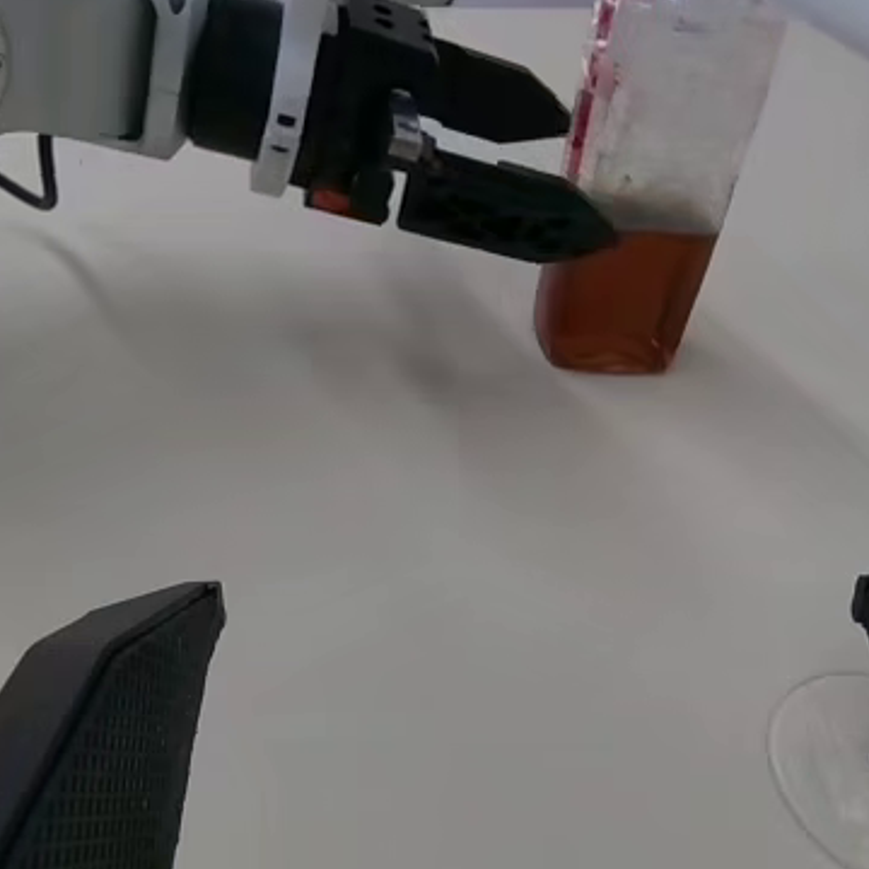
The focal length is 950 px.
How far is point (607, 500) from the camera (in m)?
0.303
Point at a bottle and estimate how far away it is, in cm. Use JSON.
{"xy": [686, 27], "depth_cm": 27.9}
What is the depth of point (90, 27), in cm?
26.0
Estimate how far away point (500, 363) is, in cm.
35.2
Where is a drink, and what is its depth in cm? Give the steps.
Pixel: (611, 315)
Opposite edges: (537, 302), (693, 302)
Span in pixels = 693 − 537 = 156 px
True span ≈ 5.7 cm
Distance = focal length × true span / span in pixels = 950 × 5.7 / 156 = 34.7 cm
